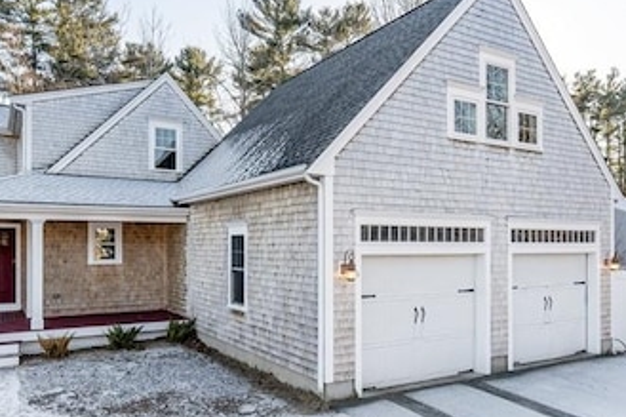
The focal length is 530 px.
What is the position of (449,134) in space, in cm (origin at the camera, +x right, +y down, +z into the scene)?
(215, -119, 840)

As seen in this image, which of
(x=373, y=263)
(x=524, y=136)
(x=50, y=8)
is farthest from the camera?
(x=50, y=8)

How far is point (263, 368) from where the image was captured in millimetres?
8751

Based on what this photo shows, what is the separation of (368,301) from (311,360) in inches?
45.0

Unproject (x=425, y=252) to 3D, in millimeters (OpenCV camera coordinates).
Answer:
(1694, 638, 8161)

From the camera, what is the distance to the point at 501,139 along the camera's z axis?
9.11 metres

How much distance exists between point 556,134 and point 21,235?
12.2 m

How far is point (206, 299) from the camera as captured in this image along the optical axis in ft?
36.2

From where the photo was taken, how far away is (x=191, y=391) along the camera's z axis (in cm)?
797

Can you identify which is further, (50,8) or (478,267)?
(50,8)

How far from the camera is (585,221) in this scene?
1023 cm

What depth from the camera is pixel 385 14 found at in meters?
23.1

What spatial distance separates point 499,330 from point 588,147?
4.07m

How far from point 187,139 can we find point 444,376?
914 cm

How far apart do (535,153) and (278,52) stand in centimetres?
1631

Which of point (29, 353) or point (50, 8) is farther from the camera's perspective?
point (50, 8)

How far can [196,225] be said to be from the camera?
11677 mm

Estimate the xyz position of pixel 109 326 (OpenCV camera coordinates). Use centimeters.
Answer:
(-414, 237, 1095)

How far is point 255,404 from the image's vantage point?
7.41 meters

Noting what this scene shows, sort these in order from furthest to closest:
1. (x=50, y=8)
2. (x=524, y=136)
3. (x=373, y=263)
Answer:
(x=50, y=8) → (x=524, y=136) → (x=373, y=263)

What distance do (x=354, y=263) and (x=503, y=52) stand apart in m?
4.72

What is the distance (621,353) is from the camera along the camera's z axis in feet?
35.3

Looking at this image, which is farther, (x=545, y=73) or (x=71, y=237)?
(x=71, y=237)
